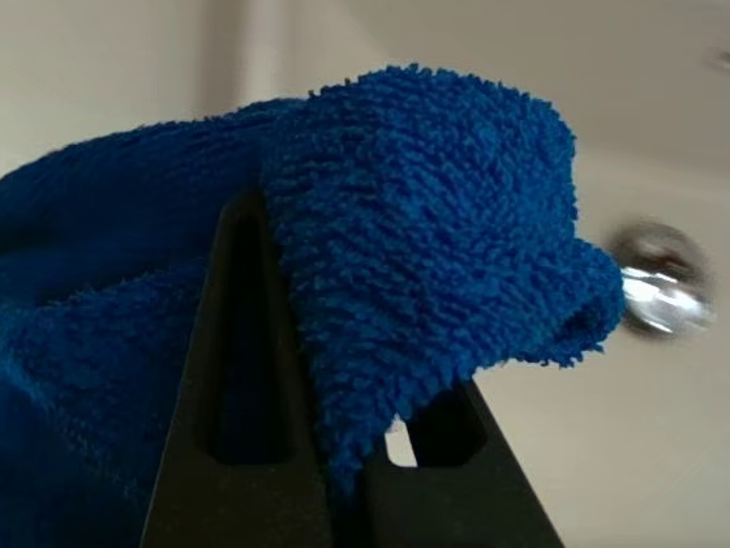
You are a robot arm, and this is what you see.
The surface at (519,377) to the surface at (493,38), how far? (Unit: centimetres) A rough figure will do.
I get 19 centimetres.
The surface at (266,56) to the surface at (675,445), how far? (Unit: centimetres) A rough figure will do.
I get 32 centimetres.
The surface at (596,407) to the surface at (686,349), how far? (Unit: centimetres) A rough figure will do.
I get 8 centimetres.
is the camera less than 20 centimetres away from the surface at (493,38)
No.
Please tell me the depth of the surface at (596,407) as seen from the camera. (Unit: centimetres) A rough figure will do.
51 centimetres or so.
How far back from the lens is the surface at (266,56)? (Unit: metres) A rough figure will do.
Around 0.41 metres.
